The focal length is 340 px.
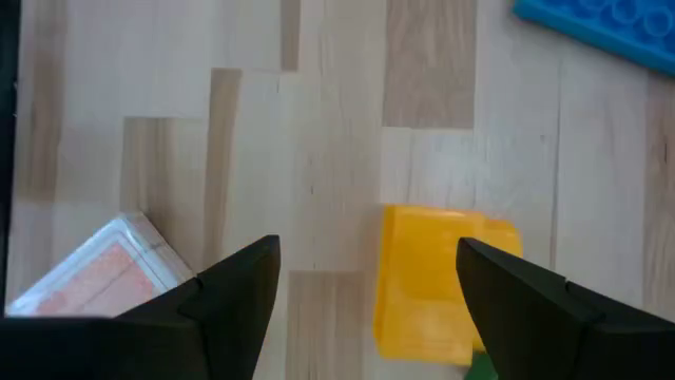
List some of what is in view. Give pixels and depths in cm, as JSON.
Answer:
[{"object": "red-and-white card case", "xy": [100, 268], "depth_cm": 15.4}, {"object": "blue brick", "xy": [603, 29], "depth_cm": 16.4}, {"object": "yellow brick", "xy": [432, 279], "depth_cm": 14.4}]

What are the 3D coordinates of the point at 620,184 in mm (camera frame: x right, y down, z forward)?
(145, -4, 173)

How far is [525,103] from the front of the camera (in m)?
0.174

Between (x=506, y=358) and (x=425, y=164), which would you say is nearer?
(x=506, y=358)

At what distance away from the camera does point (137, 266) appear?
0.155 m

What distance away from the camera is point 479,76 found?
0.175 m

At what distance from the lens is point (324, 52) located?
0.175 metres

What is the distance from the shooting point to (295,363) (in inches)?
6.76

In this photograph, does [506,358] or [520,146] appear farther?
[520,146]

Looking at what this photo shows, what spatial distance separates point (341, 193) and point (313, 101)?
1.92 inches

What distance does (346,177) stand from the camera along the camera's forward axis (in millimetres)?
174

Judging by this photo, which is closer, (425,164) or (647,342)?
(647,342)

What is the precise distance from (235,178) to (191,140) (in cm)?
3.0

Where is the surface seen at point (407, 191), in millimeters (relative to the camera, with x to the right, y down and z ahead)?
(36, 0, 173)

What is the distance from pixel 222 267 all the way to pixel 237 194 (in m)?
0.097

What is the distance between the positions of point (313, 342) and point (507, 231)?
0.353 feet

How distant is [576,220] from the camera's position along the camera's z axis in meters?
0.173

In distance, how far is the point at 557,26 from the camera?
169 mm
